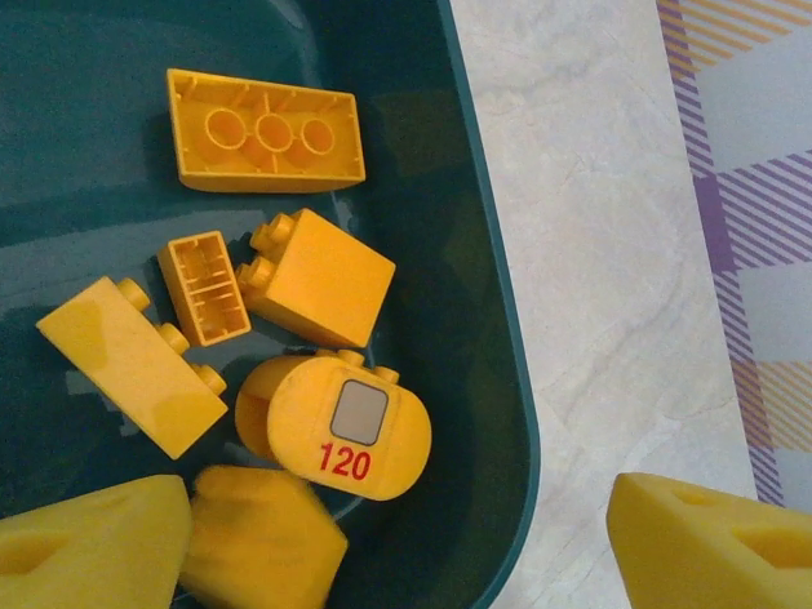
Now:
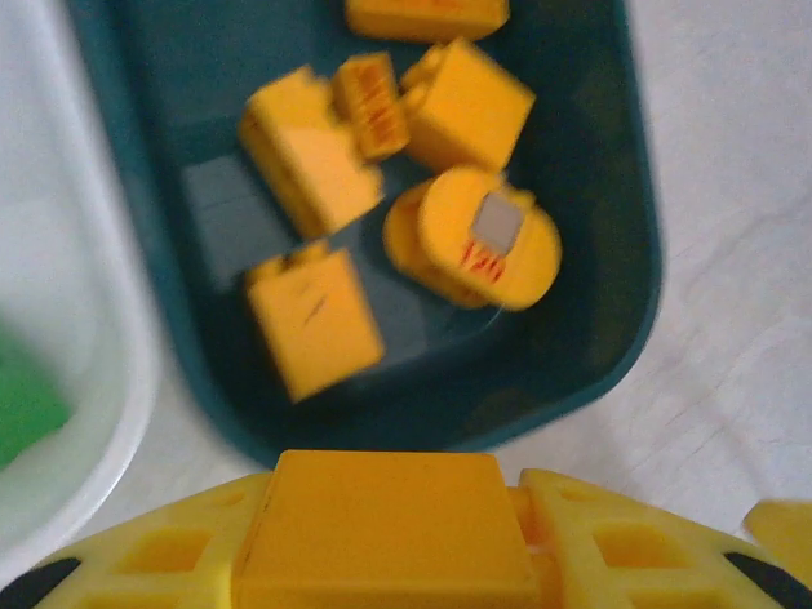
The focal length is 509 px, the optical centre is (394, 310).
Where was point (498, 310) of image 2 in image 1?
hidden
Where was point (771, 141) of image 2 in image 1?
[633, 256]
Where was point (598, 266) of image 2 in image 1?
[473, 441]
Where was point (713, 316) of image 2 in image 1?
[593, 435]
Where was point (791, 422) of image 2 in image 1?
hidden
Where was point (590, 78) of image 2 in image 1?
[455, 246]
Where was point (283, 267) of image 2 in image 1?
hidden
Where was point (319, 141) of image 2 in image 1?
[130, 352]
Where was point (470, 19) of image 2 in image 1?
[325, 179]
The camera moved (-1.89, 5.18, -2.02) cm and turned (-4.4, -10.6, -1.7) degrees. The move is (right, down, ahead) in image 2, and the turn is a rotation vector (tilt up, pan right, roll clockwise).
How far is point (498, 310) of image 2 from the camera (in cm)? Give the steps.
Same point in image 1: hidden, so can't triangulate
Depth ≈ 22.5 cm
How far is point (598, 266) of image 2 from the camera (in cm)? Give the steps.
Same point in image 1: (473, 441)
Lens distortion: small
Corrected for the turn = (473, 441) rotated by (4.4, 10.6, 1.7) degrees = (568, 409)
Parallax in y = 409 - 266 = 143 px
Pixels from centre = 409 - 310 = 99 px
Depth = (focal length · move down - pixels from centre · move ahead) / parallax = (509 · 5.18 - 99 · (-2.02)) / 143 = (2636.62 - (-199.98)) / 143 = 2836.6 / 143 = 19.8 cm
